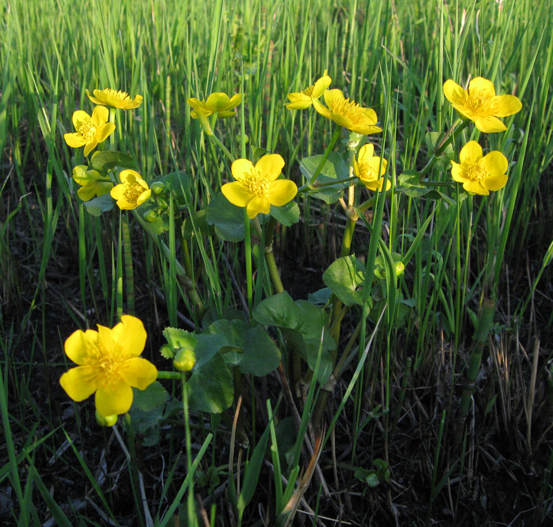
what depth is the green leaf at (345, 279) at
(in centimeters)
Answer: 38 cm
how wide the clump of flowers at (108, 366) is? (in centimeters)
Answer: 4 cm
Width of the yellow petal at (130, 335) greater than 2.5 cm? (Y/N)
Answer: N
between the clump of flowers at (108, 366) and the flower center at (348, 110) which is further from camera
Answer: The flower center
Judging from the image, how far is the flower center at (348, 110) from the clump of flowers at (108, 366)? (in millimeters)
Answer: 170 mm
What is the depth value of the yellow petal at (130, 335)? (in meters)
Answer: 0.30 m
